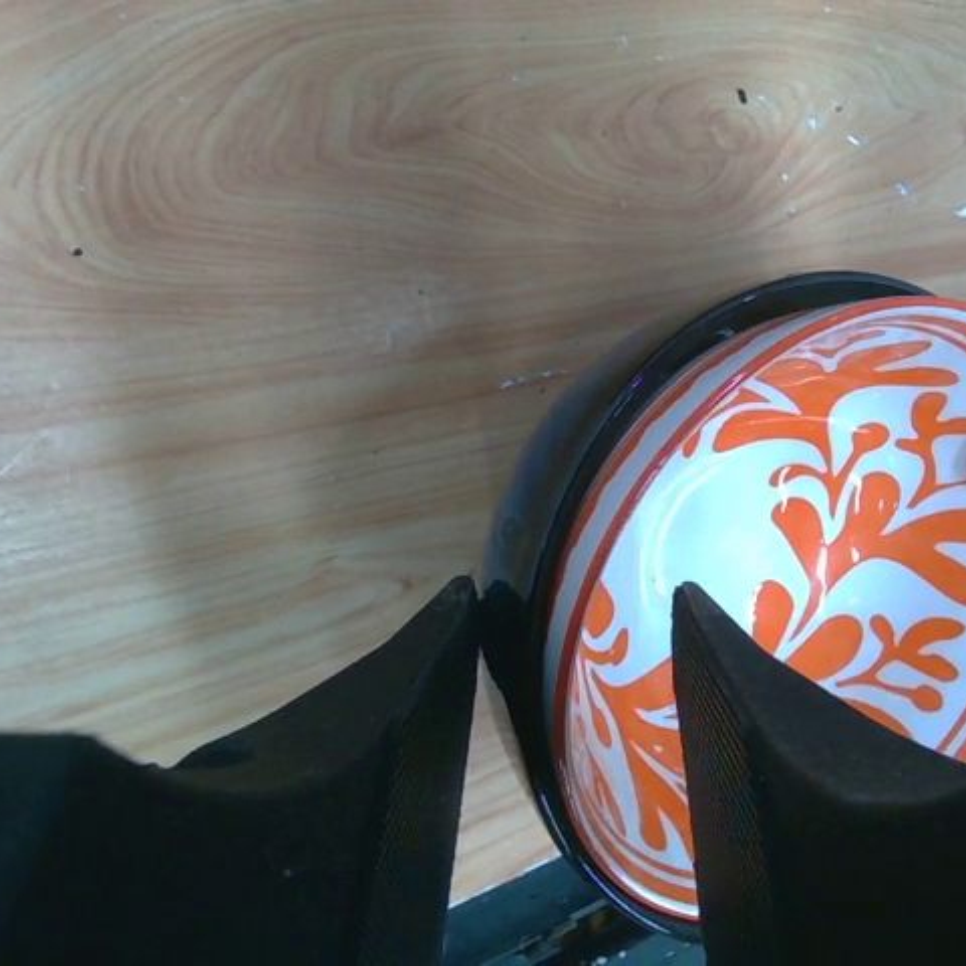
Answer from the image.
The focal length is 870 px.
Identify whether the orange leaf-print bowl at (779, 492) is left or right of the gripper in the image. right
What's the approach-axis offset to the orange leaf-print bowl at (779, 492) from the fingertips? about 34 mm
